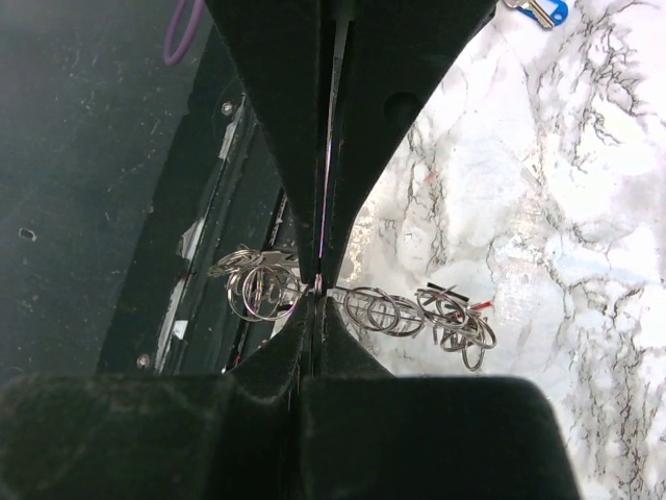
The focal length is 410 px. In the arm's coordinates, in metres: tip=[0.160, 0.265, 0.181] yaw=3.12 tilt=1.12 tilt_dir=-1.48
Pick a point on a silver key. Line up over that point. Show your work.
Silver key: at (542, 16)
Going straight down, the gripper lands at: (377, 329)
Error right in the picture ~ 0.145 m
Error up in the picture ~ 0.244 m
Picture right, in the arm's axes = (cos(yaw), sin(yaw)) = (cos(3.12), sin(3.12)) = (-1.000, 0.022)
Picture up, in the arm's axes = (-sin(yaw), cos(yaw)) = (-0.022, -1.000)
Move = error right * picture right + error up * picture up = 0.145 * (-1.000, 0.022) + 0.244 * (-0.022, -1.000) = (-0.150, -0.241) m
Goal = tip + move = (0.160, 0.265) + (-0.150, -0.241) = (0.010, 0.024) m
Length of the move = sqrt((-0.150)**2 + (-0.241)**2) = 0.284 m
Lined up to begin with (within 0.02 m)? 0.284 >= 0.02, so no
